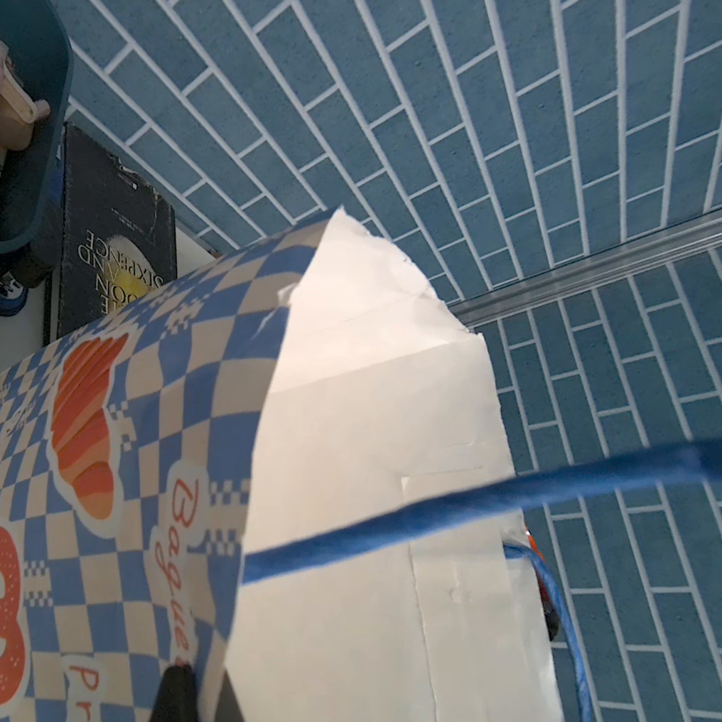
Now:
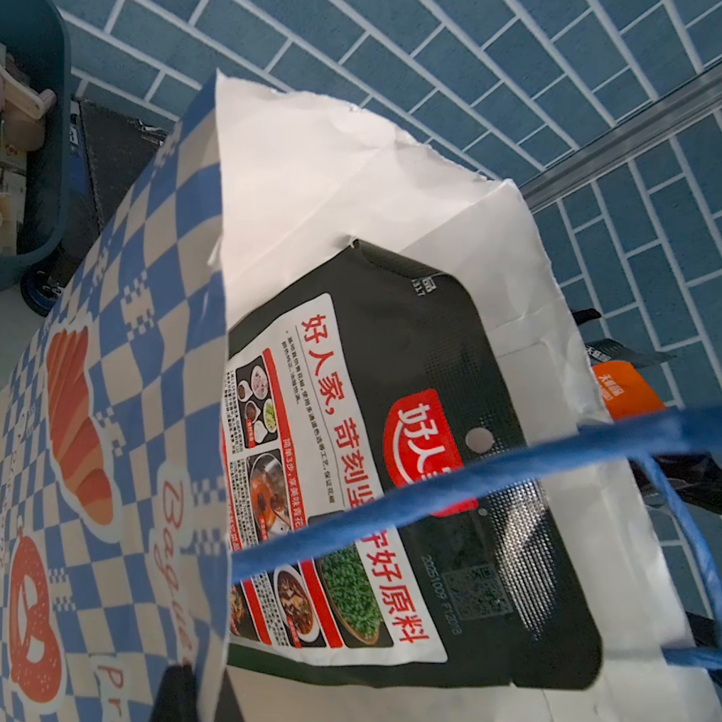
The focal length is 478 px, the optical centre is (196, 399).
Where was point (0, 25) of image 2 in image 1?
[5, 28]
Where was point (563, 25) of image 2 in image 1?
[467, 199]
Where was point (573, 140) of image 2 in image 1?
[460, 290]
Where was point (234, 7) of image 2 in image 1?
[224, 94]
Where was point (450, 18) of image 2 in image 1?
[391, 165]
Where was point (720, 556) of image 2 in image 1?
hidden
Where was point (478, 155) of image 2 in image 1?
hidden
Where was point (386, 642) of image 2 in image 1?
moved
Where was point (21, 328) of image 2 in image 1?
out of view
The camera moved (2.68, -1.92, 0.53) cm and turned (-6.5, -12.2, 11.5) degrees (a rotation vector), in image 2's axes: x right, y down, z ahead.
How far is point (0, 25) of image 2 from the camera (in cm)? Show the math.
Same point in image 1: (5, 28)
Lens distortion: small, but non-square pixels can throw off triangulation
Depth ≈ 38.2 cm
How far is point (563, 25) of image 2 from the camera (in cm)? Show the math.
Same point in image 1: (467, 199)
Lens distortion: small, but non-square pixels can throw off triangulation
Depth ≈ 46.6 cm
